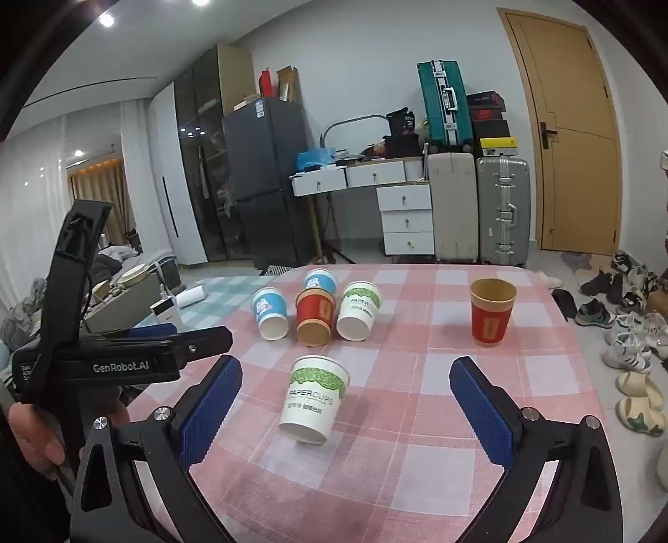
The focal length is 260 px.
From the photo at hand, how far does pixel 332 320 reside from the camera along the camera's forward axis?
434mm

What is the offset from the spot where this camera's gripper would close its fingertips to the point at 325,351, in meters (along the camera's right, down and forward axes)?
(-0.033, 0.063, 0.275)

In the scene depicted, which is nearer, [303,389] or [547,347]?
[303,389]

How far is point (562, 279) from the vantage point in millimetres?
1288

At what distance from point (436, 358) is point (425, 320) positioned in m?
0.099

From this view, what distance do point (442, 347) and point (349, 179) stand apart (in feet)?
4.999

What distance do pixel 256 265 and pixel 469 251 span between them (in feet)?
5.896

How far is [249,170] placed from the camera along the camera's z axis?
1.835 metres

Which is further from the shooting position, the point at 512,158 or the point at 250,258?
the point at 250,258

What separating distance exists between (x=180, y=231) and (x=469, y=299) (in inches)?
124.37

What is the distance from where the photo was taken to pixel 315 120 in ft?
6.352

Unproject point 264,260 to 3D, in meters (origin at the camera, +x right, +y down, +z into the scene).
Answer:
(-0.728, -0.257, 2.218)

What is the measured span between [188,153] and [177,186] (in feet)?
1.381

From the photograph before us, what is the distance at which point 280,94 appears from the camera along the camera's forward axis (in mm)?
1839

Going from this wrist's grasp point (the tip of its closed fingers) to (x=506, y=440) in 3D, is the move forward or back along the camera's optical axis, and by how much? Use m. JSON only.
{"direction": "back", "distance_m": 0.071}

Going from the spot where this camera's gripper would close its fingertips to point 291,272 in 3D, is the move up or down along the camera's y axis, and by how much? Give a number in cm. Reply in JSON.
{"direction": "up", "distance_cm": 8.9}

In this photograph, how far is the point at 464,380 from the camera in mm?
96

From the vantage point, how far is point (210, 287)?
3.357ft

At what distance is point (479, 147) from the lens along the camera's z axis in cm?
131.5

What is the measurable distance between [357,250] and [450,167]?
116.0cm

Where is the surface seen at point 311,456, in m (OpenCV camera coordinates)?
(-0.037, 0.183, 0.236)

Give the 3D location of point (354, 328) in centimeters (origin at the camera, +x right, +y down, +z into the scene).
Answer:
(1.5, 6.1, 39.9)

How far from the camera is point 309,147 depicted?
6.809ft

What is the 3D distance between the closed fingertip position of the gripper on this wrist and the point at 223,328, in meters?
0.093

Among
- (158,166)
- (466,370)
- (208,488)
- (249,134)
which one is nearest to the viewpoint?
(466,370)

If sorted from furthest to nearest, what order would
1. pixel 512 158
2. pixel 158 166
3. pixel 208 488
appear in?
pixel 158 166
pixel 512 158
pixel 208 488

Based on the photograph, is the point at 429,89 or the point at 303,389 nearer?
the point at 303,389
